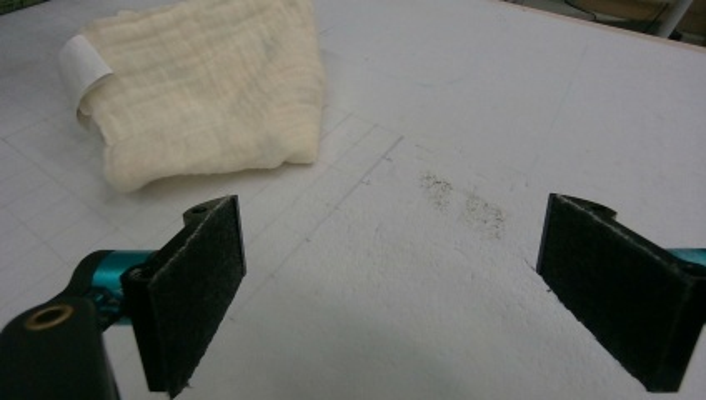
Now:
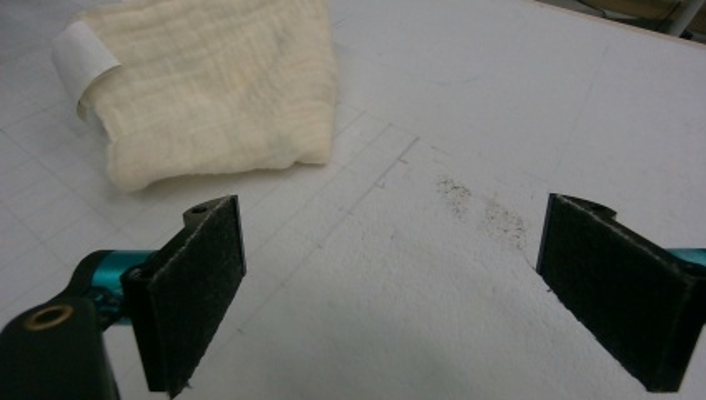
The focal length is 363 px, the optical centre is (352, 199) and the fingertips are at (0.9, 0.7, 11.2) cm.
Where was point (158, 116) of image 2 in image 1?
[152, 121]
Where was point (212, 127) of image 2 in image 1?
[204, 130]
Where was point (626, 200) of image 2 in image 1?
[601, 190]
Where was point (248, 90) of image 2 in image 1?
[239, 95]
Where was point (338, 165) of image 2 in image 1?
[325, 164]
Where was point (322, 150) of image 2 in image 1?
[309, 150]
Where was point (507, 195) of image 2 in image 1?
[487, 188]
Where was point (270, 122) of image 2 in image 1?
[259, 124]
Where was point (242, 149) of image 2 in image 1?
[232, 150]
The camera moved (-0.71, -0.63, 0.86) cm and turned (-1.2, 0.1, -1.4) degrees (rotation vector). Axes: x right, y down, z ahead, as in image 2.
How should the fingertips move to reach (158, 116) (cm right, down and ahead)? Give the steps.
Match in image 1: (152, 121)
Lens distortion: small
Corrected for the turn = (152, 121) rotated by (1.2, -0.1, 1.4) degrees = (152, 108)
Disparity in y = 108 - 116 = -8 px, too small to triangulate
Estimated depth ≈ 19.2 cm
Right of the camera = (x - centre x) * depth / focal length = (158 - 352) * 19.2 / 363 = -10.3 cm
Down from the camera = (y - centre y) * depth / focal length = (116 - 199) * 19.2 / 363 = -4.4 cm
Offset = (right, down, depth) - fingertips = (-10.3, -4.4, 19.2) - (0.9, 0.7, 11.2) = (-11.2, -5.1, 8.0) cm
Between the fingers? no
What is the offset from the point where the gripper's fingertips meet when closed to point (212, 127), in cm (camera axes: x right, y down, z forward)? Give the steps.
Match in image 1: (204, 130)
Lens distortion: small
Corrected for the turn = (204, 130) rotated by (1.2, -0.1, 1.4) degrees = (204, 118)
Disparity in y = 118 - 127 = -9 px, too small to triangulate
Estimated depth ≈ 18.5 cm
Right of the camera = (x - centre x) * depth / focal length = (212 - 352) * 18.5 / 363 = -7.1 cm
Down from the camera = (y - centre y) * depth / focal length = (127 - 199) * 18.5 / 363 = -3.7 cm
Offset = (right, down, depth) - fingertips = (-7.1, -3.7, 18.5) - (0.9, 0.7, 11.2) = (-8.0, -4.4, 7.3) cm
Between the fingers? no
